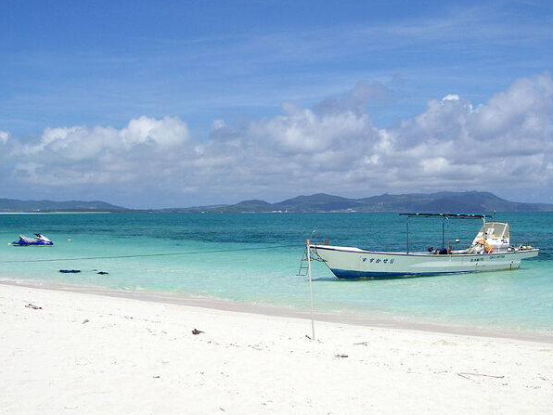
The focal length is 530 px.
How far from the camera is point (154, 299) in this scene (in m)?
17.8

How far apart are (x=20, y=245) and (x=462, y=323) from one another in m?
38.7

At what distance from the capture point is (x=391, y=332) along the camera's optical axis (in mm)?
11790

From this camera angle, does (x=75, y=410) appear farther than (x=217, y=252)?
No

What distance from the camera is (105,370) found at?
7446 mm

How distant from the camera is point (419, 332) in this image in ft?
39.7

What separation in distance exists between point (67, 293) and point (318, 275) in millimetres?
11708

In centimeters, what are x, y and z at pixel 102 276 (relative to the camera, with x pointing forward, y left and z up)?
(2435, 795, -314)

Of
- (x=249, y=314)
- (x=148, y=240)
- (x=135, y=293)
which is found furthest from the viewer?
(x=148, y=240)

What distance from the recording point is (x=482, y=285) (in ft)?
71.6

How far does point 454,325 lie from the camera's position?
13.9 m

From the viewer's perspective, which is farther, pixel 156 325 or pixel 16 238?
pixel 16 238

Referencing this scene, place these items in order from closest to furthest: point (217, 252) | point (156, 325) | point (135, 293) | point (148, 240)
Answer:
point (156, 325) < point (135, 293) < point (217, 252) < point (148, 240)

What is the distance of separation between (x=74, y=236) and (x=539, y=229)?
186ft

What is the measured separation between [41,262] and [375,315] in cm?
2214

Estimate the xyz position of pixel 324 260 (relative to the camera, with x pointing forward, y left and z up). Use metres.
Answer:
(22.17, -1.99, -2.20)

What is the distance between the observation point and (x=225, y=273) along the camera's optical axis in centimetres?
2547

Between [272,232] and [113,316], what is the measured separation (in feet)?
180

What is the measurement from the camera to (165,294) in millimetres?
19228

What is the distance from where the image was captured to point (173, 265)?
1131 inches

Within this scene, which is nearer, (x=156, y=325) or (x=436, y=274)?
(x=156, y=325)

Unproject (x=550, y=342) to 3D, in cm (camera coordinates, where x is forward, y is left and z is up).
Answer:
(1173, -605, -297)

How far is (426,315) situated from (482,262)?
37.3ft
